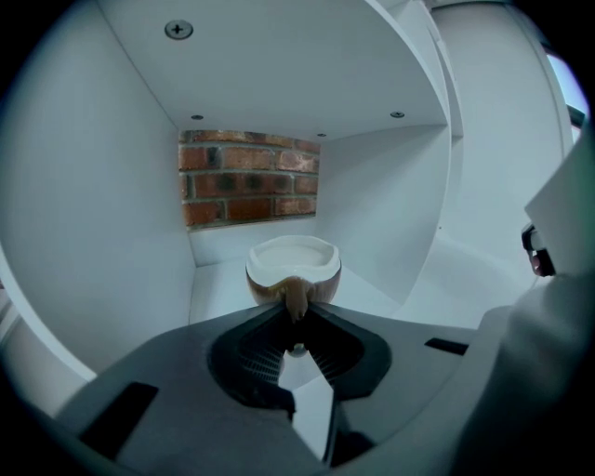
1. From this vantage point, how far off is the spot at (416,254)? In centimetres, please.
Around 14.6 centimetres.
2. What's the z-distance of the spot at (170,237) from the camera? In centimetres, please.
Around 12.2 centimetres.
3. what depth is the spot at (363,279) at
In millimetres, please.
Around 228 millimetres.
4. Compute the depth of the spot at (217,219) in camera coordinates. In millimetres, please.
Around 303 millimetres.
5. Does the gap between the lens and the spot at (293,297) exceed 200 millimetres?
No.
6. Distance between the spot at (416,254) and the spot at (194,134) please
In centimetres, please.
Around 43.5 centimetres.
